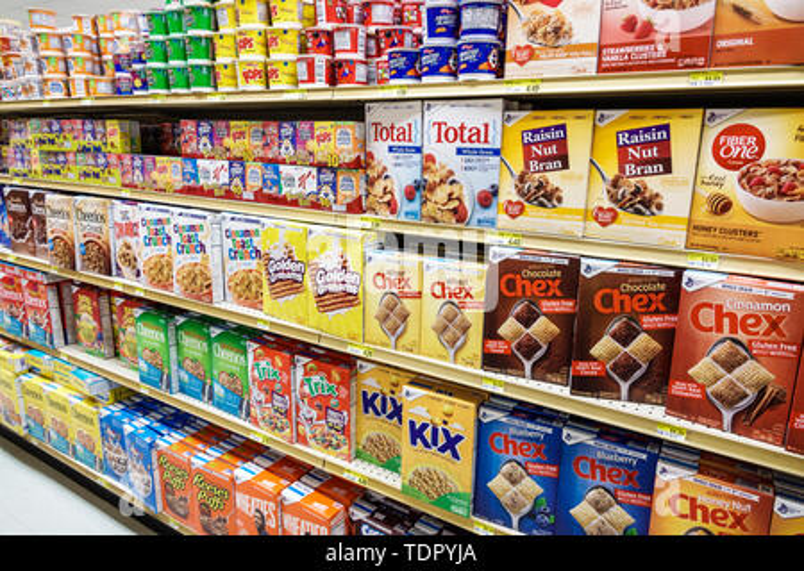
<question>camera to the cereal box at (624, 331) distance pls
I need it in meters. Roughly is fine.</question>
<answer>1.34</answer>
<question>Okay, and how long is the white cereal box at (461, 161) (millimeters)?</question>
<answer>280</answer>
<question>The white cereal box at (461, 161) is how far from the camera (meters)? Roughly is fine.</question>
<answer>1.49</answer>
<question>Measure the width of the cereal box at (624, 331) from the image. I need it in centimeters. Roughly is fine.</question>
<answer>20</answer>
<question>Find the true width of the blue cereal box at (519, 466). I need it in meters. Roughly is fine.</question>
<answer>0.19</answer>
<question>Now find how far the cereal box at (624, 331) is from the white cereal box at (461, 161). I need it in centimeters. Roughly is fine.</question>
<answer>51</answer>
